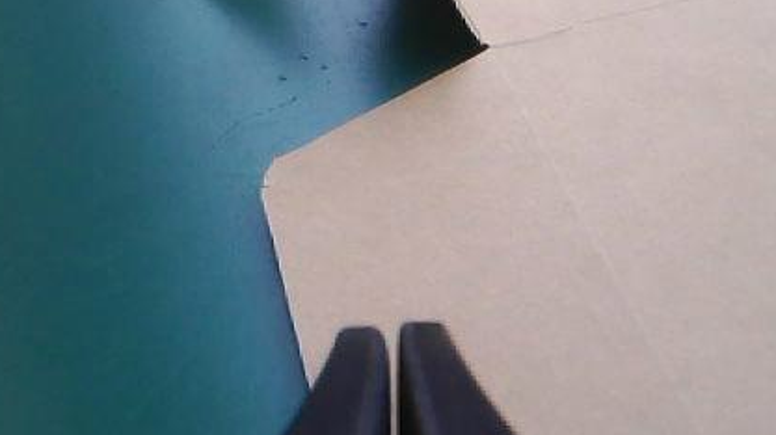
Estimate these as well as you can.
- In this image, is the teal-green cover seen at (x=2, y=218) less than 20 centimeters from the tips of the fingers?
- No.
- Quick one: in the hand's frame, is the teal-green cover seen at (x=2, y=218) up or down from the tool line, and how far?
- 6.2 centimeters down.
